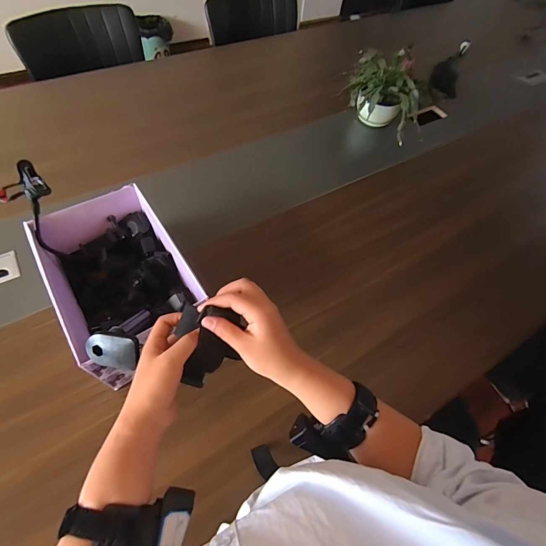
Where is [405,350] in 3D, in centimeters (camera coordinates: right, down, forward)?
(26.9, 15.7, 66.2)

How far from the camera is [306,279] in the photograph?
31.52 inches

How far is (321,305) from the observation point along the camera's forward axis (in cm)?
77.2

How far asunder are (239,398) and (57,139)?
1.410m

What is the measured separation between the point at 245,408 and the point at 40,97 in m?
1.418

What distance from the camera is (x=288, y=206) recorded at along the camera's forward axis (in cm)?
80.9

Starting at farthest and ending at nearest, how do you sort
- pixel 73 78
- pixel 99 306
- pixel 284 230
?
pixel 73 78, pixel 284 230, pixel 99 306

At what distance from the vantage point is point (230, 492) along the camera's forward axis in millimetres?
525

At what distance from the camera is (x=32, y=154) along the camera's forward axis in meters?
1.255

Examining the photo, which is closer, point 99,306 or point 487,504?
point 487,504

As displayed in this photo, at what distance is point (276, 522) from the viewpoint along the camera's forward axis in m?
0.250

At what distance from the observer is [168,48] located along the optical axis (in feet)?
7.007

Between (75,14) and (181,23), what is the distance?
3.703ft

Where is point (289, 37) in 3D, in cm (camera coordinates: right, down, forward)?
(9.5, -132.2, 183.5)

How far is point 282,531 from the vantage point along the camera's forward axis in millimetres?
238

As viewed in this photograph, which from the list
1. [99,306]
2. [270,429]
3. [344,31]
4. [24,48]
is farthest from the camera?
[344,31]

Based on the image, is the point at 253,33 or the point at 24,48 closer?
the point at 24,48

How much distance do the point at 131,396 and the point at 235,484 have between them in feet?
1.045

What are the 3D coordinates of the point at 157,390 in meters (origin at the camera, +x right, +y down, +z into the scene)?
(-0.113, 0.114, 0.319)

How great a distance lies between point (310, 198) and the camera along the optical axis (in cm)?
78.6

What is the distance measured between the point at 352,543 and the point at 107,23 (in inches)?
64.01

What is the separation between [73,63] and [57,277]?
106.1cm

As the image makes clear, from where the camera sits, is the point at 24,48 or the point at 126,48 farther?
the point at 126,48
